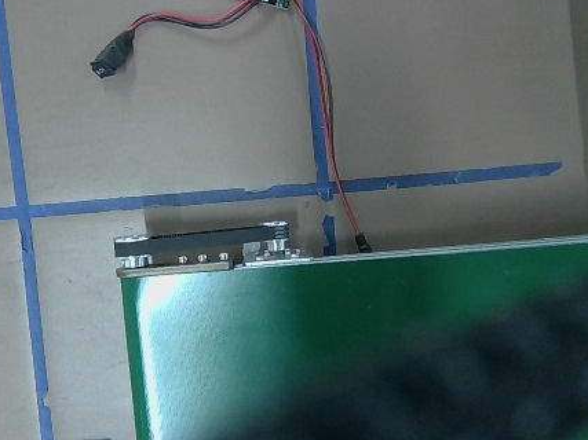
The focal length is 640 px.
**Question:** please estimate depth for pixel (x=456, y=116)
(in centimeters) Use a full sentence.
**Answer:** The camera sees pixel (x=456, y=116) at a depth of 50.3 centimetres.

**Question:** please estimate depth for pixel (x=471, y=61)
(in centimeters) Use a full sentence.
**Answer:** The camera sees pixel (x=471, y=61) at a depth of 50.1 centimetres.

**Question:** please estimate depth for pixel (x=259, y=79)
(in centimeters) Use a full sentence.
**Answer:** The camera sees pixel (x=259, y=79) at a depth of 49.4 centimetres.

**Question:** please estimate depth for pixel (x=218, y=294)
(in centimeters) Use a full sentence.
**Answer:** The camera sees pixel (x=218, y=294) at a depth of 43.5 centimetres.

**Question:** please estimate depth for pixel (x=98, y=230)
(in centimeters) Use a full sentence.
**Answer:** The camera sees pixel (x=98, y=230) at a depth of 49.6 centimetres.

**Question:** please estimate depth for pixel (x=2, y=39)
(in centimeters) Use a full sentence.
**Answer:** The camera sees pixel (x=2, y=39) at a depth of 48.2 centimetres.

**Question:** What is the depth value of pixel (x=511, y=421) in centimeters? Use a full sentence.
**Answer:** Pixel (x=511, y=421) appears at a camera distance of 16.6 centimetres.

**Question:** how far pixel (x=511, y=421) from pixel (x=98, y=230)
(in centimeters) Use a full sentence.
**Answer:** The segment joining pixel (x=511, y=421) and pixel (x=98, y=230) has a length of 39.3 centimetres.

